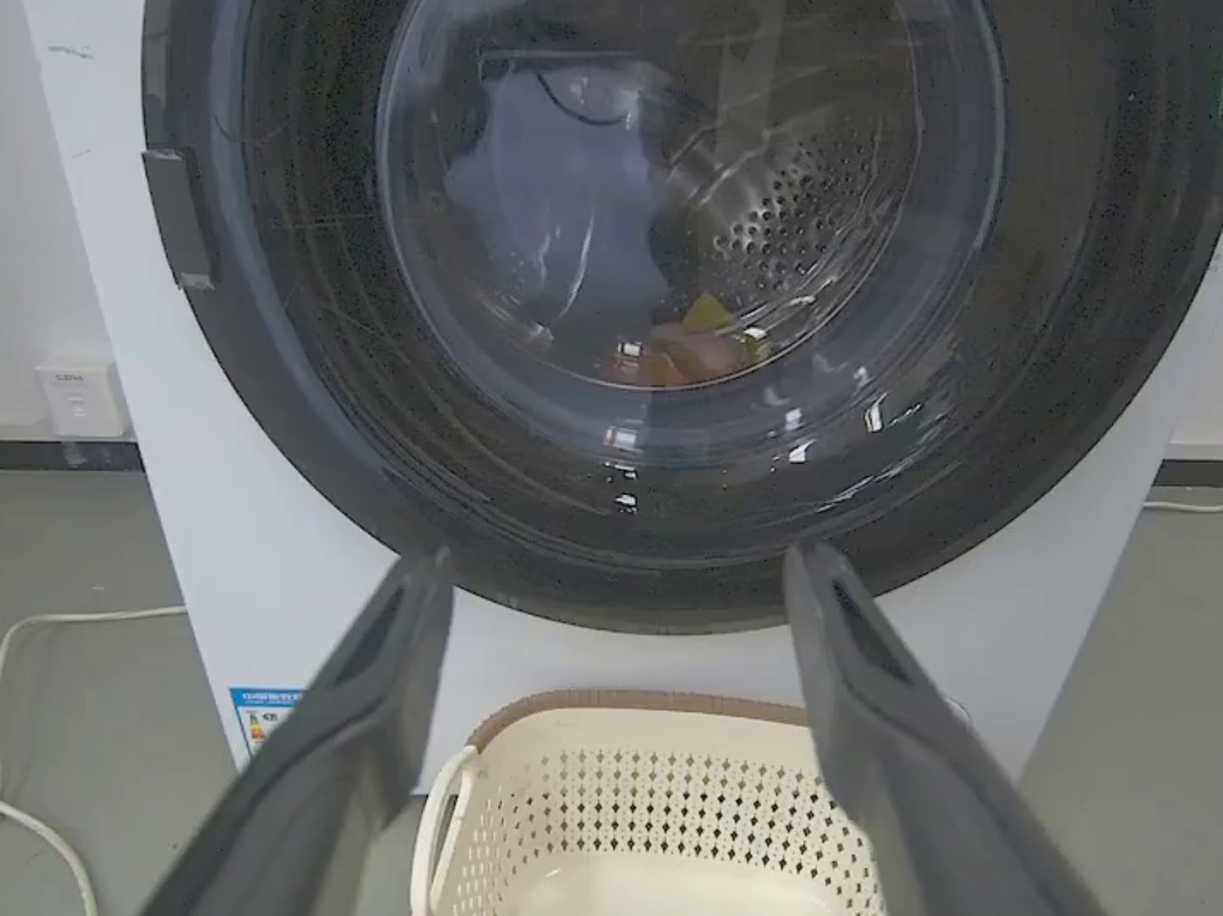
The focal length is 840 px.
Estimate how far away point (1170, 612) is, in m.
0.942
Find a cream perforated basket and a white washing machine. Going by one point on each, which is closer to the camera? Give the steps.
Cream perforated basket: pixel (653, 850), depth ≈ 64.2 cm
White washing machine: pixel (660, 245), depth ≈ 46.9 cm
Compare the depths: 46.9 < 64.2
Closer to the camera: white washing machine
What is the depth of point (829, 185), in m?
0.452
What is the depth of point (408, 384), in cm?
45.7
